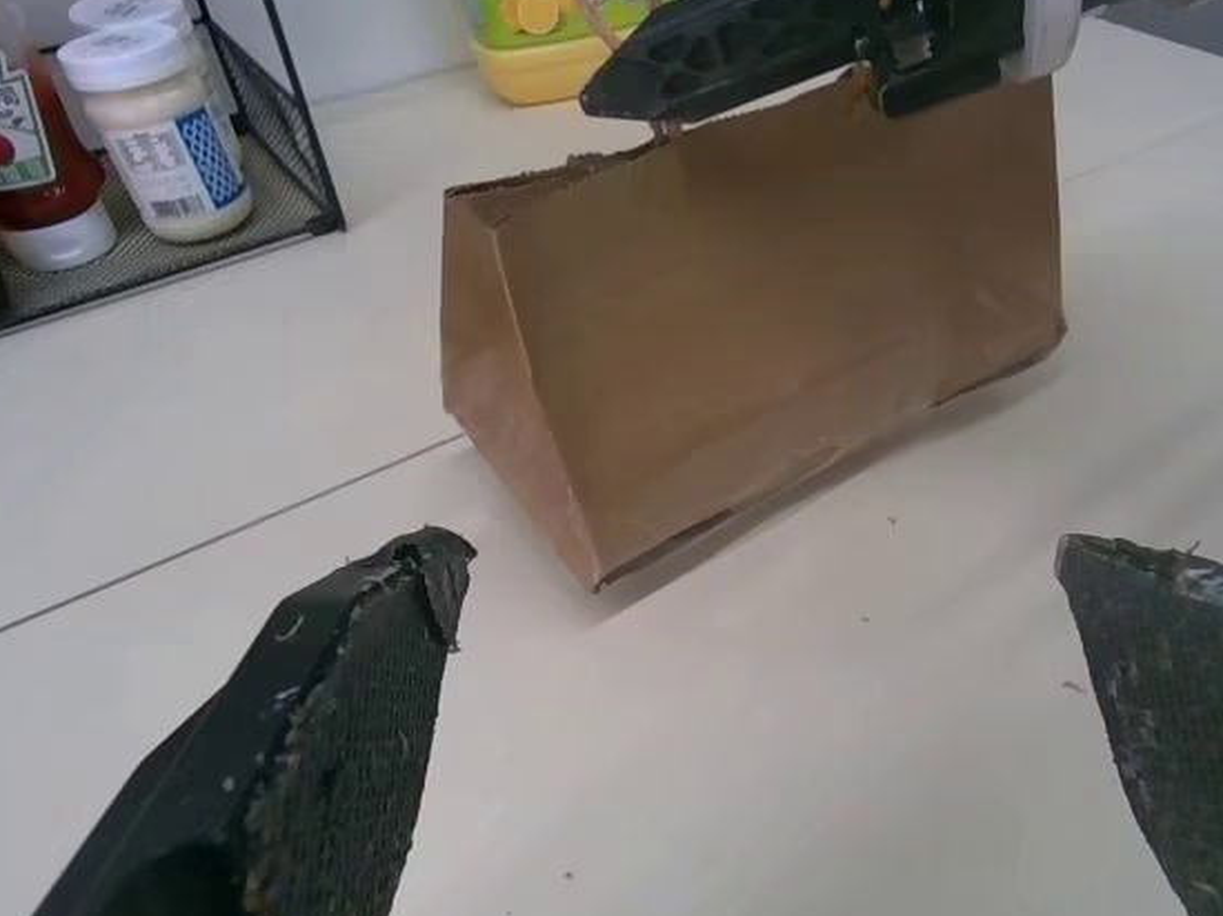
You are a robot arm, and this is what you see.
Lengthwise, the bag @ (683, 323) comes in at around 22.7 cm.
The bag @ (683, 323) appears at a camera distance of 25.4 cm.
